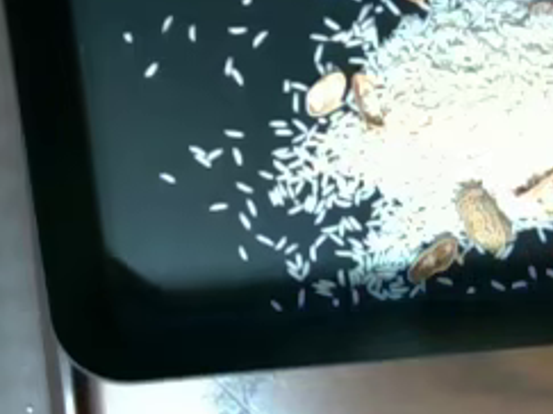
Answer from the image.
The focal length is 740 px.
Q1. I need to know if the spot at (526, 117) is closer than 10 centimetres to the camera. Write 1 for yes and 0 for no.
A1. 0

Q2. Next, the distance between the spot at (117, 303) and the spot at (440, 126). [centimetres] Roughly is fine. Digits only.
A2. 14

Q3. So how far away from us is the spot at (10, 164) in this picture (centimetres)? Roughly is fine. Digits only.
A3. 28

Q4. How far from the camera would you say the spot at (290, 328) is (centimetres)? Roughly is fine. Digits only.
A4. 28

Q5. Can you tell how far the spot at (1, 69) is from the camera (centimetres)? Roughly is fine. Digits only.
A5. 28

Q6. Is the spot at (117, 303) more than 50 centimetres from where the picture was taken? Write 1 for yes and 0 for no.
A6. 0

